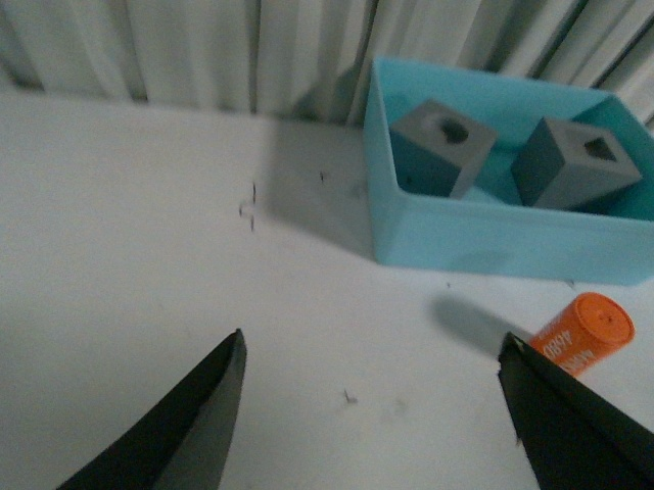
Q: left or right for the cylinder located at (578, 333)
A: right
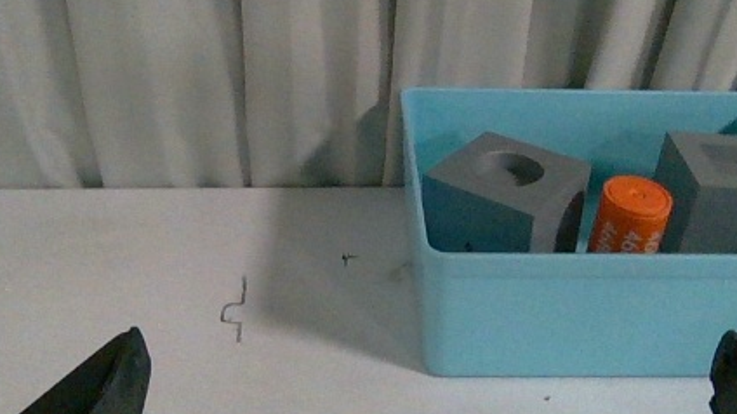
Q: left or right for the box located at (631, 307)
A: right
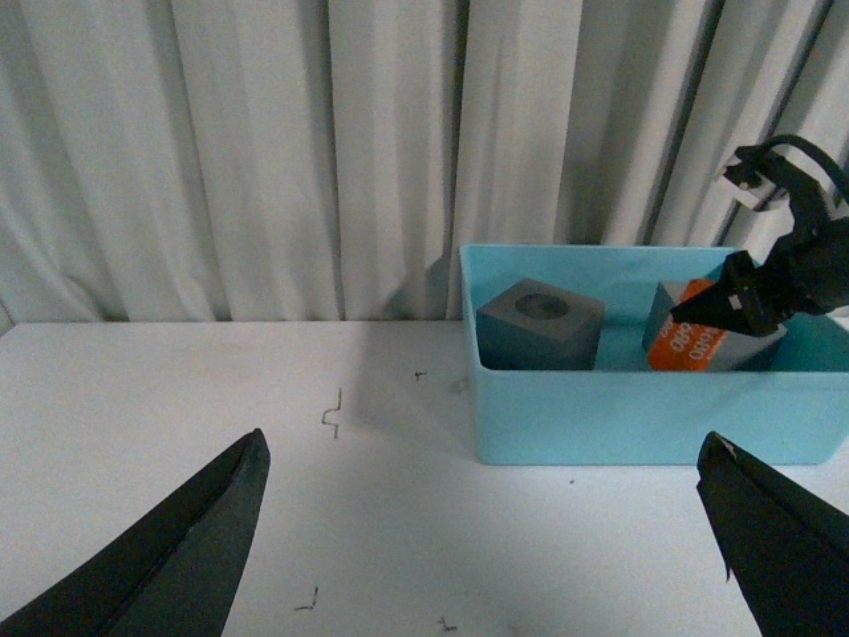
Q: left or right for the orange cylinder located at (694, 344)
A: right
